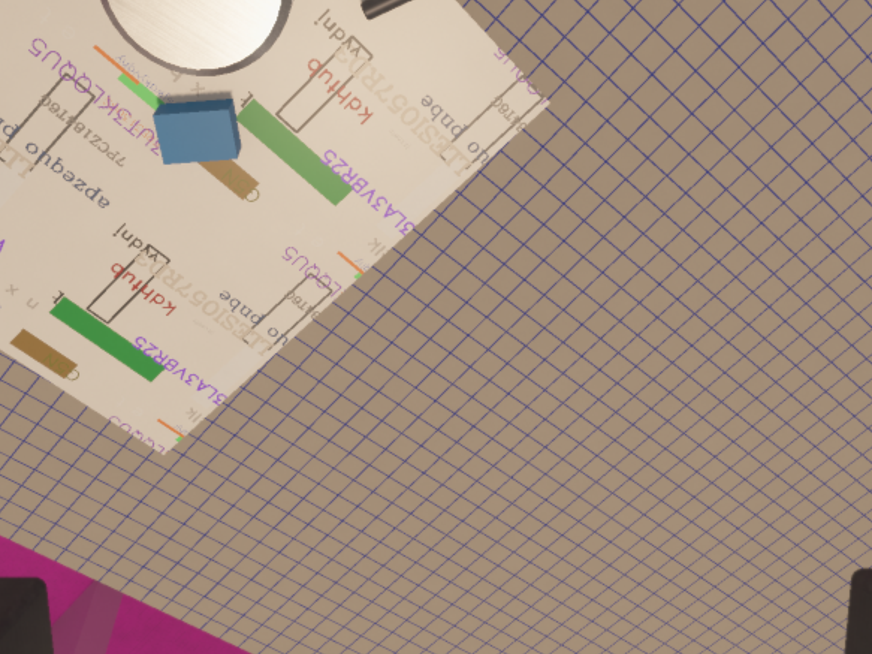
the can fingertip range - 29.0 cm
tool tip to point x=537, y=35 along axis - 38.1 cm
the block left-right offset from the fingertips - 12.8 cm left
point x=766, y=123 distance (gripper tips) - 44.9 cm
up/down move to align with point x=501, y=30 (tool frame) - 10.9 cm up
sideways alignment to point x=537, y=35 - 4.8 cm right
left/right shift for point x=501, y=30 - 2.9 cm right
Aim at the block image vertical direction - up
